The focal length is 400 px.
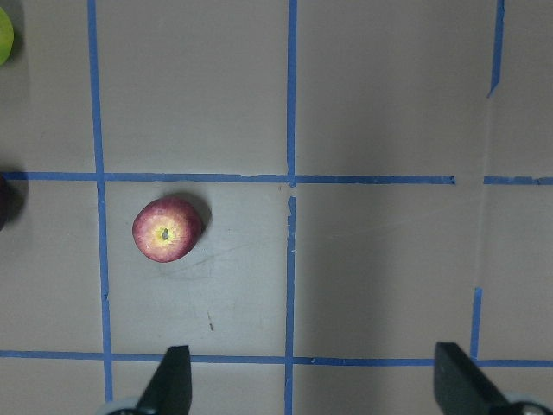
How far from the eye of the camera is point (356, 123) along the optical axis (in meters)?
0.488

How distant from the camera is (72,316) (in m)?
0.527

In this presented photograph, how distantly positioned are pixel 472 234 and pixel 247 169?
11.54 inches

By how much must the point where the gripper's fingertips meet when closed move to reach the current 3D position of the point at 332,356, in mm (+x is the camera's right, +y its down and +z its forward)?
(58, 137, 367)

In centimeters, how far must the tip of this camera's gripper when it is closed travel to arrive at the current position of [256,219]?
35.1

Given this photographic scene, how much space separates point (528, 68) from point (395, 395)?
443mm

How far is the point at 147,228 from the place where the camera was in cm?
44.9

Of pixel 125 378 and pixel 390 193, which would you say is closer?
pixel 390 193

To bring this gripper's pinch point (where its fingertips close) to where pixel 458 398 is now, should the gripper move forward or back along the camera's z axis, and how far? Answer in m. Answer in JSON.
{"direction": "back", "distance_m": 0.035}

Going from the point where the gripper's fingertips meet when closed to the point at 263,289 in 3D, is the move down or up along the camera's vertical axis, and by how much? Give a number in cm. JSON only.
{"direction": "down", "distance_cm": 4.6}

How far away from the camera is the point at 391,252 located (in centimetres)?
50.8

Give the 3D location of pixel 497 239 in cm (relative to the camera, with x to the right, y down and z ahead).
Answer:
(27.5, 3.8, 50.4)

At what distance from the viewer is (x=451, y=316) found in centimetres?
51.8

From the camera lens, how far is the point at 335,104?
0.485m

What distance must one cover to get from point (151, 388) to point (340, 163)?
1.343 ft

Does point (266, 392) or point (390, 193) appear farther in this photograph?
point (266, 392)

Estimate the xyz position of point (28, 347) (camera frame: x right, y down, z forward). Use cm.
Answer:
(-33.5, 18.5, 53.4)

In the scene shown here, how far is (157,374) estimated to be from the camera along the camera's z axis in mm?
124

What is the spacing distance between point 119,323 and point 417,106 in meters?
0.469

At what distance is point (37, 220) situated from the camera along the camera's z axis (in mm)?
511

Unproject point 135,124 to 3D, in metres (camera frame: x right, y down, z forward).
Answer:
(-0.177, -0.104, 0.493)

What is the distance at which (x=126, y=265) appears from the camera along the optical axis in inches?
20.37

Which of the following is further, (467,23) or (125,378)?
(125,378)

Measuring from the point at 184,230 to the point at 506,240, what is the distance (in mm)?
397

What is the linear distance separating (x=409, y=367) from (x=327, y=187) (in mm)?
263
